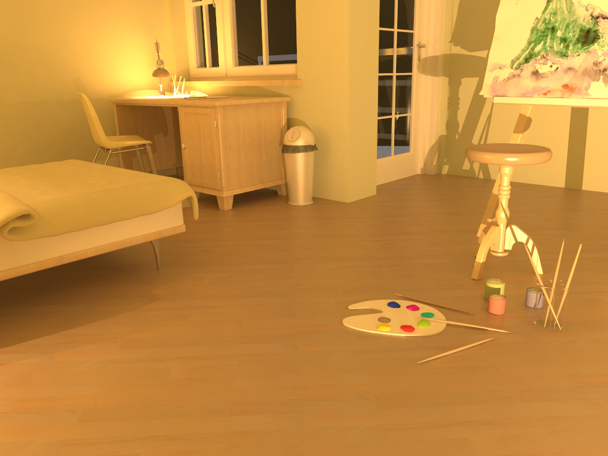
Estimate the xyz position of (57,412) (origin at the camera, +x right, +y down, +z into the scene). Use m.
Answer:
(-0.67, 0.50, 1.43)

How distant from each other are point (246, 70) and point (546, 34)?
2.44 metres

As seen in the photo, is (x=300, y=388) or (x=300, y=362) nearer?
(x=300, y=388)

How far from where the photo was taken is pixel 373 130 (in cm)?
377

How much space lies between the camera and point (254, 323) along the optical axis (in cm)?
192

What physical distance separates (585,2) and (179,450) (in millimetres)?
2453

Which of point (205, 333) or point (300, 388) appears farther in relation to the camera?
point (205, 333)

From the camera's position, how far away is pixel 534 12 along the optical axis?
8.42ft

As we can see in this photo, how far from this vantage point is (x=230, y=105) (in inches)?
137

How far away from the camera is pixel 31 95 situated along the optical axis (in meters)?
3.91

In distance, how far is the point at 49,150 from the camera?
4.08 meters

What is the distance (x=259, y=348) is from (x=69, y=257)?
897 millimetres

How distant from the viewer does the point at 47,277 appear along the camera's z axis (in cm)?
241

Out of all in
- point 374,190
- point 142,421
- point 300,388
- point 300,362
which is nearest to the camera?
point 142,421

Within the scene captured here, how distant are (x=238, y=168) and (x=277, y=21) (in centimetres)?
123

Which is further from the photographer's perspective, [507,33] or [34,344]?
[507,33]

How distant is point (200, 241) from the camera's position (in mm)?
2902

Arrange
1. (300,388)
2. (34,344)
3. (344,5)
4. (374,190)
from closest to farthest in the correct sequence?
(300,388) < (34,344) < (344,5) < (374,190)

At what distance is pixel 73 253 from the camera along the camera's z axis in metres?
2.09

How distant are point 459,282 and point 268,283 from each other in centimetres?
82

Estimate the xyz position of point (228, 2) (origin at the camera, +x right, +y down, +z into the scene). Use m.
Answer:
(-0.61, -1.82, 4.25)

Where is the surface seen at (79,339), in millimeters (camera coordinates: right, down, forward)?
(-779, 388, 1826)

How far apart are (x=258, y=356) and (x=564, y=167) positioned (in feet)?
10.7
